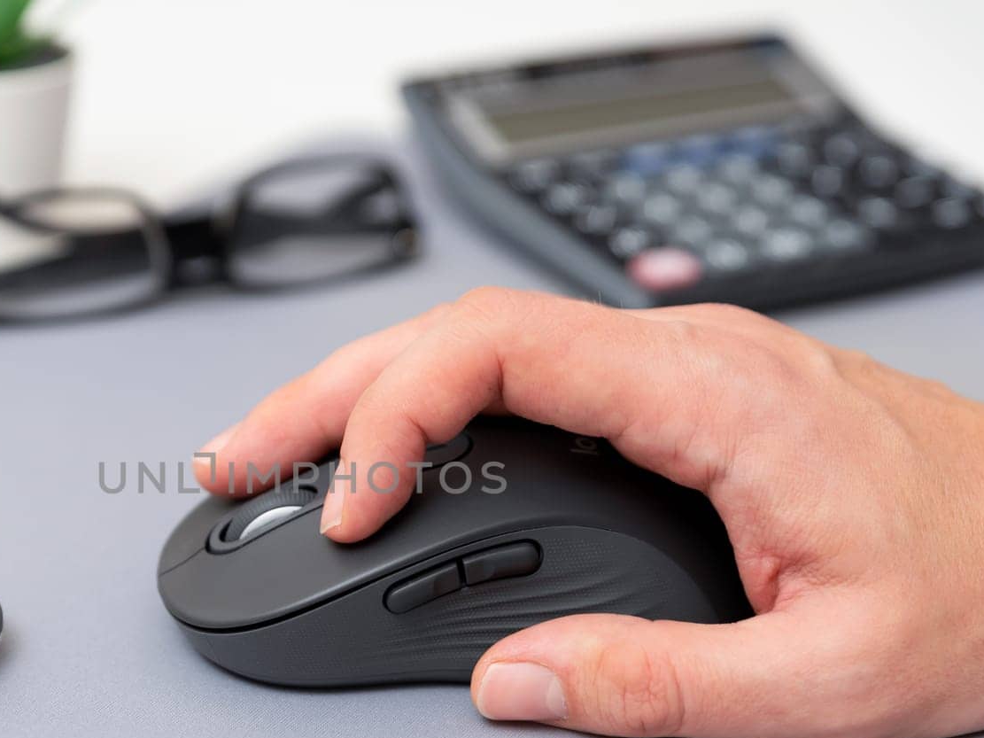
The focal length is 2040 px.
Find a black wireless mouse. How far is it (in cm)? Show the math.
Pixel: (443, 563)
Opposite edges: (162, 601), (719, 524)
Size in pixels = sqrt((719 - 162)^2 + (601 - 524)^2) = 562 px
Actual size ≈ 10.2 cm
Depth = focal length * actual size / size in pixels = 2040 * 10.2 / 562 = 37.0 cm
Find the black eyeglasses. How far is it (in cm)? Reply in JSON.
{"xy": [174, 250], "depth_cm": 52.9}
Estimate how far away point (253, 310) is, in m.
0.525
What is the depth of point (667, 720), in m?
0.357
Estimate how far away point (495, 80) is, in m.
0.595
